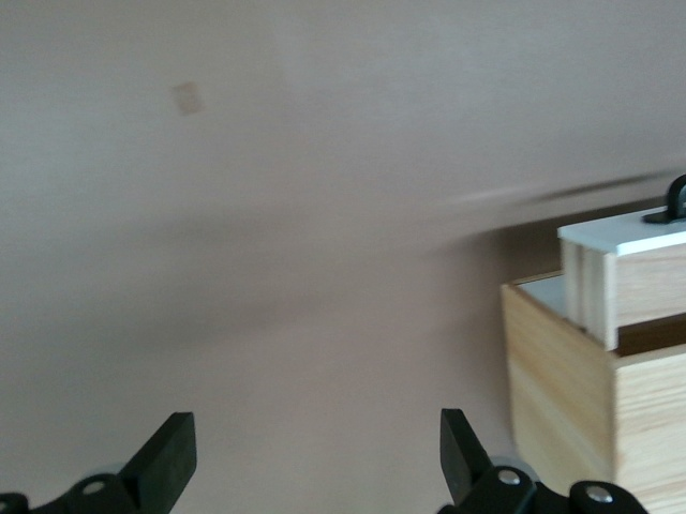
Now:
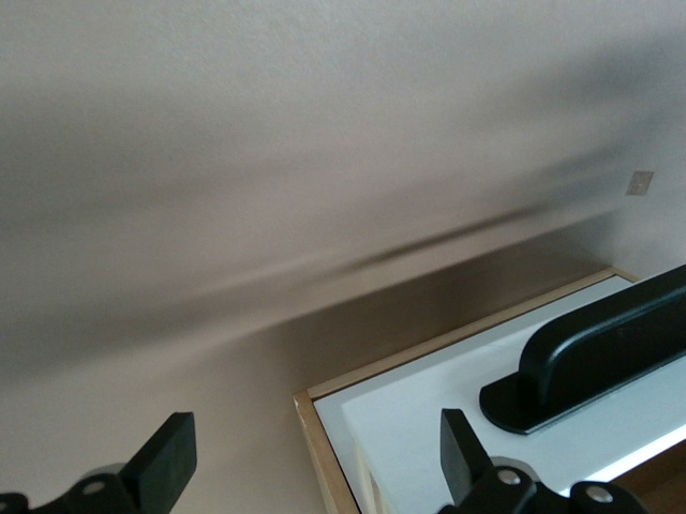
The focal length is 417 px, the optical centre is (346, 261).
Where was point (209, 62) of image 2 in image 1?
[489, 72]
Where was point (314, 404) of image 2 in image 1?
[517, 286]
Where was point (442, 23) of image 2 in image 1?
[618, 45]
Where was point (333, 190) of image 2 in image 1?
[545, 143]
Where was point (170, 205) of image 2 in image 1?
[458, 145]
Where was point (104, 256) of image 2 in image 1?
[422, 170]
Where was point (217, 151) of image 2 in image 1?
[485, 117]
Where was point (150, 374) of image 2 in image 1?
[428, 247]
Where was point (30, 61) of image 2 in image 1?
[415, 73]
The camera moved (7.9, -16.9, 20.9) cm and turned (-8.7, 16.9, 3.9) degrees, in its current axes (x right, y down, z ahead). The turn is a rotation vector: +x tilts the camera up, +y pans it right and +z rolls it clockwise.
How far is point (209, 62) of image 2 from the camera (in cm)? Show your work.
In image 1: (489, 72)
Lens distortion: small
Corrected for the turn = (489, 72) rotated by (8.7, -16.9, -3.9) degrees = (351, -4)
Disparity in x = 351 - 209 = 142 px
Pixels from centre = 351 - 346 = 5 px
Depth = (focal length * move right - pixels from centre * move ahead) / disparity = (417 * 7.9 - 5 * 20.9) / 142 = (3294.3 - 104.5) / 142 = 3189.8 / 142 = 22.5 cm
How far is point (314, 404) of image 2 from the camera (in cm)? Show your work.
In image 1: (517, 286)
Lens distortion: small
Corrected for the turn = (517, 286) rotated by (8.7, -16.9, -3.9) degrees = (385, 216)
Disparity in y = 216 - 404 = -188 px
Pixels from centre = 216 - 261 = -45 px
Depth = (focal length * move down - pixels from centre * move ahead) / disparity = (417 * (-16.9) - (-45) * 20.9) / (-188) = (-7047.3 - (-940.5)) / (-188) = -6106.8 / (-188) = 32.5 cm
